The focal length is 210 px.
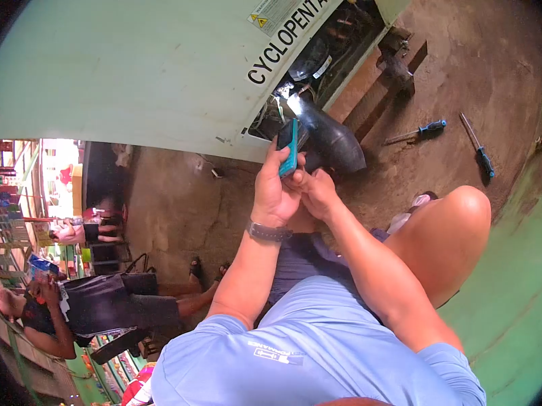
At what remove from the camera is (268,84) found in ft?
1.03

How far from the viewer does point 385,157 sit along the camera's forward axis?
0.67 m

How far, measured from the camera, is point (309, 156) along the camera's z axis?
43.9 centimetres

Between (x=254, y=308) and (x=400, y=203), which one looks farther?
(x=400, y=203)

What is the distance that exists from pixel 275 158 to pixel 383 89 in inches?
12.99

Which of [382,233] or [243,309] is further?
[382,233]

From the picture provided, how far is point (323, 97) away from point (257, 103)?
8.69 inches

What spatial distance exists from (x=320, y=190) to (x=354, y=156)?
0.318ft

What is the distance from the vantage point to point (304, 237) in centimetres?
59.0

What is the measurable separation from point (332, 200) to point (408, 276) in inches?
8.02

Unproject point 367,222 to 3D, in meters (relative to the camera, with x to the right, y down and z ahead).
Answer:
(0.369, 0.078, 0.735)

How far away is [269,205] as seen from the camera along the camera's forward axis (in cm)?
33.0

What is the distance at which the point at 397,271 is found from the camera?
28.7 cm

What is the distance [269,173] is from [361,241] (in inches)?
7.85

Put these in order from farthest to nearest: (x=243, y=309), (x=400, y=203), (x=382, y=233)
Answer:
(x=400, y=203), (x=382, y=233), (x=243, y=309)

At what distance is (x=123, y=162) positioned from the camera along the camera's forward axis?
2726 mm

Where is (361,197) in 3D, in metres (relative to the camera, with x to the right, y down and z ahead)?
(0.349, -0.020, 0.754)

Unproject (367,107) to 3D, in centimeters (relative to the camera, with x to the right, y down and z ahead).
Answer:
(22.4, -22.4, 41.2)

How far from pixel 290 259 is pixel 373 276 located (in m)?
0.28

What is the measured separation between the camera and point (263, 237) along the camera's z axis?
1.123 feet

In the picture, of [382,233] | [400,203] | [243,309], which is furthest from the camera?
[400,203]

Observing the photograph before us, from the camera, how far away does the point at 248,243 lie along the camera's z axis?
0.35 m
